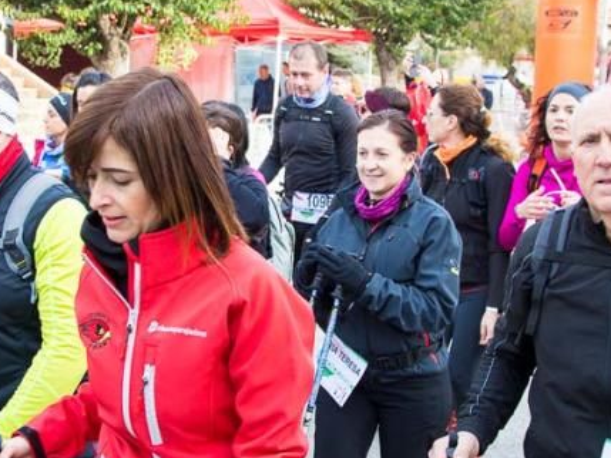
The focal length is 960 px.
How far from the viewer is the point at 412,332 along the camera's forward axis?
3.40 meters

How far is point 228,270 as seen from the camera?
1925 millimetres

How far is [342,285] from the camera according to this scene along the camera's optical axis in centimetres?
337

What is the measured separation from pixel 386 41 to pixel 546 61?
10.9 metres

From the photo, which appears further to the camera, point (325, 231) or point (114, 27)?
point (114, 27)

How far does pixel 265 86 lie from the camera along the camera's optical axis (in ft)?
63.2

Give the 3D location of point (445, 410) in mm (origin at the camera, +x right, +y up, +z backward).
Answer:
(507, -663, -3558)

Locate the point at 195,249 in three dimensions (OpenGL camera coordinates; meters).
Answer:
(-0.22, -0.04, -1.93)

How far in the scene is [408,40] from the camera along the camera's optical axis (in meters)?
25.4

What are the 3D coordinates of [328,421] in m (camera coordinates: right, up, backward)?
(0.08, -0.70, -3.52)

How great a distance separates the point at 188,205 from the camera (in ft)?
6.26

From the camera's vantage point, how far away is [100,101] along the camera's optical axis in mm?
1901

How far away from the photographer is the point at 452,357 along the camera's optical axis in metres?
4.93

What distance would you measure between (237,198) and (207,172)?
2599mm

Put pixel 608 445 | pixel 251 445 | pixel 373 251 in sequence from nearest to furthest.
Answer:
1. pixel 251 445
2. pixel 608 445
3. pixel 373 251

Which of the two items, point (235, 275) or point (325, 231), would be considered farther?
point (325, 231)

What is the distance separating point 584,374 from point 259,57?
22018mm

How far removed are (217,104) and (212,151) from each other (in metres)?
2.84

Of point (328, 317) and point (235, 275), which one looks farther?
point (328, 317)

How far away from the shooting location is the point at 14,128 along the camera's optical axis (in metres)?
2.62

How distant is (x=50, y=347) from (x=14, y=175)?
503 mm

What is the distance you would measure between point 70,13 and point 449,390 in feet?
40.2

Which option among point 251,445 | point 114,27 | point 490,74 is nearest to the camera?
point 251,445
